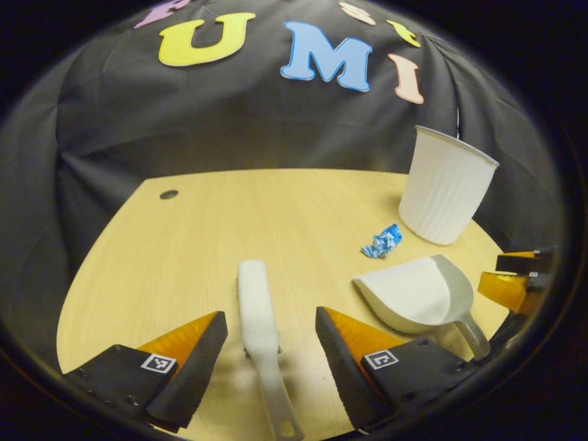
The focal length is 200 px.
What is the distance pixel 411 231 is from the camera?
1.375ft

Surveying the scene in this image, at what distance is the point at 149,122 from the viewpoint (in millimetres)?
407

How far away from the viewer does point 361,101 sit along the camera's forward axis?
0.545 m

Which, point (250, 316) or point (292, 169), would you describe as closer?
point (250, 316)

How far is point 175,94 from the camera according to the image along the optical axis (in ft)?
1.262

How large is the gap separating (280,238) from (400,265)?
0.753 feet

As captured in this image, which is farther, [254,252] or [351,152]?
[351,152]

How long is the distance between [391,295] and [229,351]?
22.9 centimetres

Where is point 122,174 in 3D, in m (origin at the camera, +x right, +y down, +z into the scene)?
(-0.607, -0.194, 0.474)

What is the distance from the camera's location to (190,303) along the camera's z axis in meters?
0.209

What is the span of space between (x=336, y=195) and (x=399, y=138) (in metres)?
0.479

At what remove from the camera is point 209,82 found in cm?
39.6

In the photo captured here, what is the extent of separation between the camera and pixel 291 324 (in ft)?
0.692

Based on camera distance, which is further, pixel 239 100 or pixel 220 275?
pixel 239 100

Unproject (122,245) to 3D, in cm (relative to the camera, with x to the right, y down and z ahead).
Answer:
(-33.3, 5.6, 26.8)

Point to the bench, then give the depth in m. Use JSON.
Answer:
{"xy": [182, 245], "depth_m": 0.299}

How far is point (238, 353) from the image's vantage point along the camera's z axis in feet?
0.539

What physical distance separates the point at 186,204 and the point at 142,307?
0.983 feet
